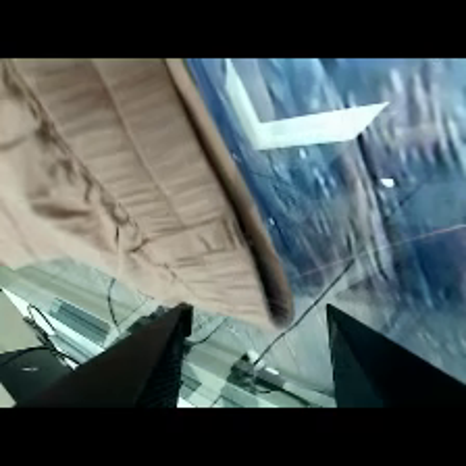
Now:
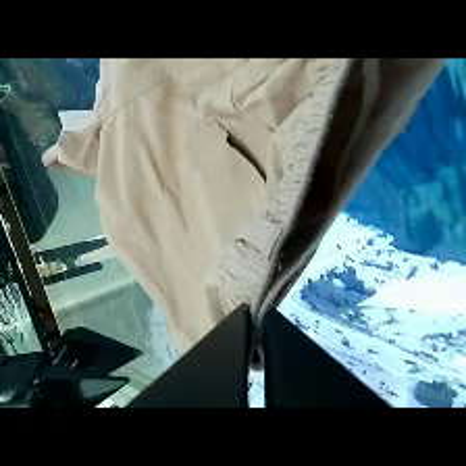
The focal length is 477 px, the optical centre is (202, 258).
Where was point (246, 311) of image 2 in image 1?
on the gripper
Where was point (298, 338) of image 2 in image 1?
on the gripper
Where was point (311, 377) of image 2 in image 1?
on the gripper
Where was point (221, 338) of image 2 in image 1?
on the gripper
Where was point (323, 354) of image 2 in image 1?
on the gripper
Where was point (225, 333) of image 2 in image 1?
on the gripper
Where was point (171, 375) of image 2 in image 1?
on the gripper
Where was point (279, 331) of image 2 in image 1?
on the gripper
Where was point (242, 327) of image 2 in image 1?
on the gripper
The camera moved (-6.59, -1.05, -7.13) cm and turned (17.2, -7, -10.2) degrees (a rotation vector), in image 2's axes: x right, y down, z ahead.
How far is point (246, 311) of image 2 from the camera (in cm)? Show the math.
Match in image 1: it moves with the camera, so can't triangulate
Depth by eye ≈ 15.3 cm
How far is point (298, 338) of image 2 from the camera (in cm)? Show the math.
Match in image 1: it moves with the camera, so can't triangulate
Depth by eye ≈ 13.3 cm
